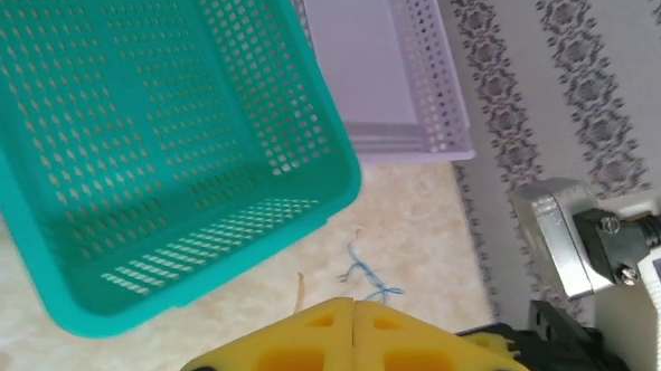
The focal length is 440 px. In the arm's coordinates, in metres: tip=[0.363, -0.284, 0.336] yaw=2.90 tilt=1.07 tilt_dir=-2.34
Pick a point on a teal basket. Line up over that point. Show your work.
Teal basket: at (175, 145)
Spot straight below the gripper: (85, 335)
Offset right in the image ≈ 0.062 m
Offset up in the image ≈ 0.167 m
Image right, in the arm's axes = (cos(yaw), sin(yaw)) = (cos(2.90), sin(2.90)) = (-0.971, 0.239)
Image up, in the arm's axes = (-sin(yaw), cos(yaw)) = (-0.239, -0.971)
Move = offset right × image right + offset up × image up = 0.062 × (-0.971, 0.239) + 0.167 × (-0.239, -0.971) = (-0.100, -0.147) m
Target = tip + move = (0.363, -0.284) + (-0.100, -0.147) = (0.263, -0.431) m
Distance to move = √((-0.100)² + (-0.147)²) = 0.178 m
Already lined up (within 0.02 m)? 0.178 ≥ 0.02, so no
